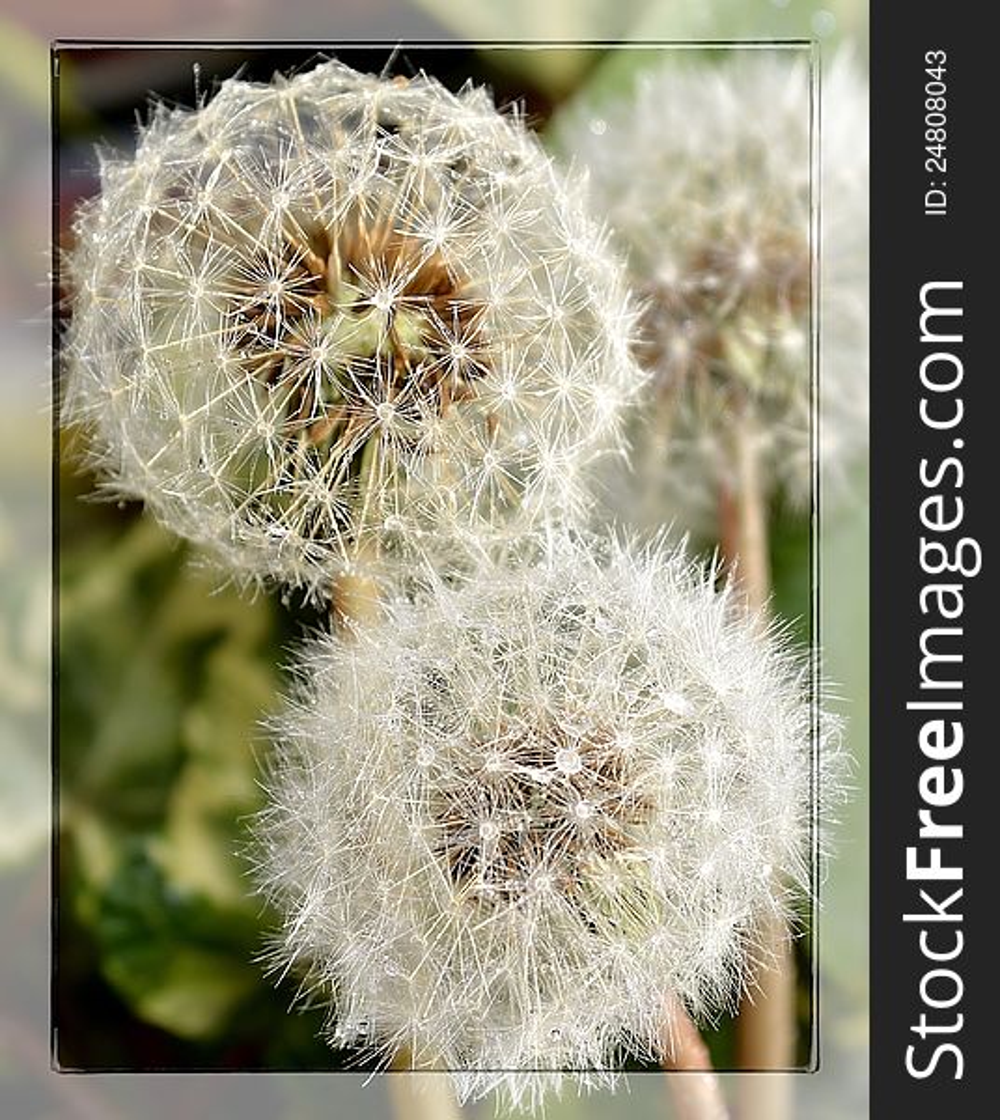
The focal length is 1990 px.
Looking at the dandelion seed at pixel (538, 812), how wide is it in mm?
44
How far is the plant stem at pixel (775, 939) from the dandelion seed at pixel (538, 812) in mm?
30
